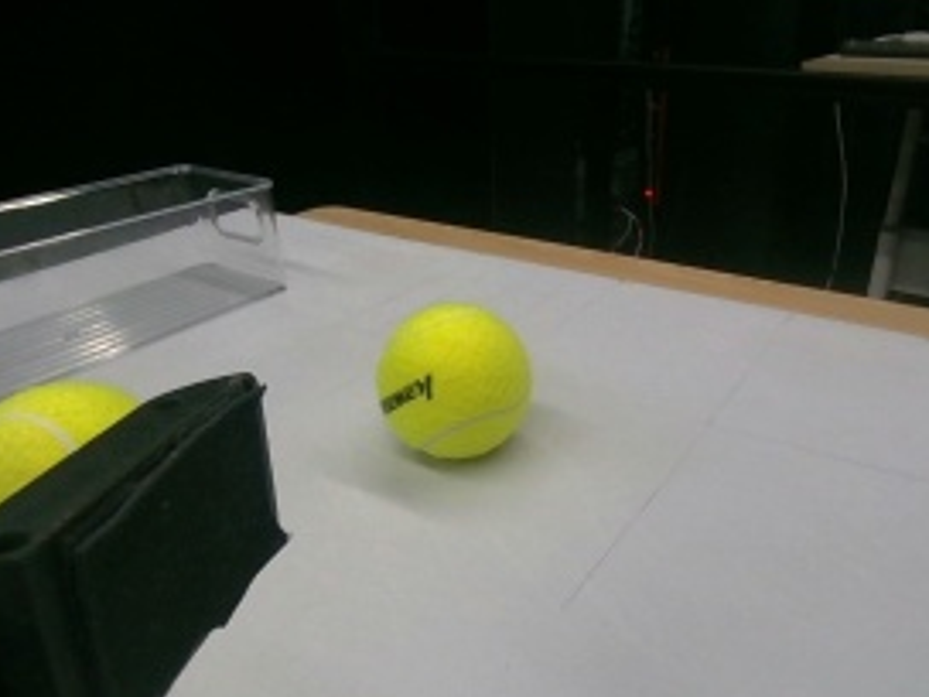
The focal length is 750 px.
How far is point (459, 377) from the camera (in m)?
0.290
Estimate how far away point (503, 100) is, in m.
1.471
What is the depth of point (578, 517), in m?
0.289
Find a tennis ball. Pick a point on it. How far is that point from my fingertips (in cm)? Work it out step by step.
Where the fingertips would meet: pixel (631, 422), depth ≈ 11.2 cm
Tennis ball: pixel (455, 377), depth ≈ 28.9 cm
Ahead = object depth − fingertip depth = 28.9 − 11.2 = 17.7 cm
Right of the fingertips ≈ -5.4 cm
Down from the fingertips ≈ -0.7 cm
Straight-line distance = √(ahead² + right² + down²) = √(17.7² + (-5.4)² + (-0.7)²) = 18.5 cm
